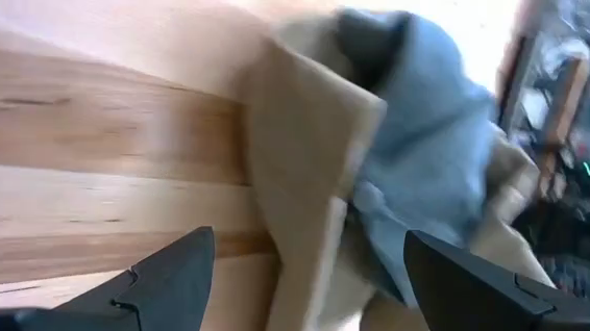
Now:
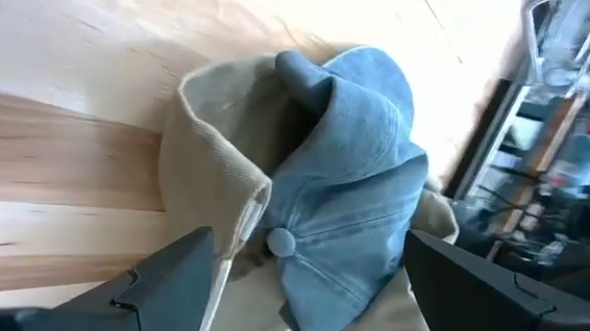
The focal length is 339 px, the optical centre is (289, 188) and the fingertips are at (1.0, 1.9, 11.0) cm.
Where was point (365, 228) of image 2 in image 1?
[447, 172]
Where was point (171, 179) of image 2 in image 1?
[264, 137]
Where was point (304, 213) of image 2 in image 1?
[384, 166]
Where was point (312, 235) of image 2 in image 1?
[394, 187]
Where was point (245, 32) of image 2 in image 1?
out of view
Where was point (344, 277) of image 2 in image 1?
[431, 227]
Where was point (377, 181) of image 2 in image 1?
[450, 124]
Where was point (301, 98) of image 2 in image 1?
[369, 49]
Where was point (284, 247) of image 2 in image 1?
[368, 201]
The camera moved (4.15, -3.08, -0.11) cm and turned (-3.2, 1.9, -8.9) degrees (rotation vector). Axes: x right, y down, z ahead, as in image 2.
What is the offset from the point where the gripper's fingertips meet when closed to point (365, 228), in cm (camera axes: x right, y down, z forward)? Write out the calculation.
In image 1: (447, 172)
Lens distortion: small
Corrected for the turn = (447, 172) rotated by (3.2, -1.9, 8.9) degrees = (436, 177)
Disparity in x = 436 − 365 = 71 px
Pixels from centre = 436 − 289 = 147 px
Depth = (focal length × move right − pixels from centre × move ahead) / disparity = (339 × 4.15 − 147 × (-0.11)) / 71 = (1406.85 − (-16.17)) / 71 = 1423.02 / 71 = 20.0 cm
Right of the camera = (x − centre x) × depth / focal length = (365 − 289) × 20.0 / 339 = 4.5 cm
Down from the camera = (y − centre y) × depth / focal length = (228 − 188) × 20.0 / 339 = 2.4 cm
Offset = (right, down, depth) − fingertips = (4.5, 2.4, 20.0) − (1.0, 1.9, 11.0) = (3.5, 0.5, 9.0) cm
Between the fingers? no
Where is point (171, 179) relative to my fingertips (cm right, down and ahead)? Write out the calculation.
In image 1: (264, 137)
Lens distortion: small
Corrected for the turn = (264, 137) rotated by (3.2, -1.9, 8.9) degrees = (262, 113)
Disparity in x = 262 − 171 = 91 px
Pixels from centre = 262 − 289 = -27 px
Depth = (focal length × move right − pixels from centre × move ahead) / disparity = (339 × 4.15 − (-27) × (-0.11)) / 91 = (1406.85 − 2.97) / 91 = 1403.88 / 91 = 15.4 cm
Right of the camera = (x − centre x) × depth / focal length = (171 − 289) × 15.4 / 339 = -5.4 cm
Down from the camera = (y − centre y) × depth / focal length = (179 − 188) × 15.4 / 339 = -0.4 cm
Offset = (right, down, depth) − fingertips = (-5.4, -0.4, 15.4) − (1.0, 1.9, 11.0) = (-6.4, -2.3, 4.4) cm
Between the fingers? no
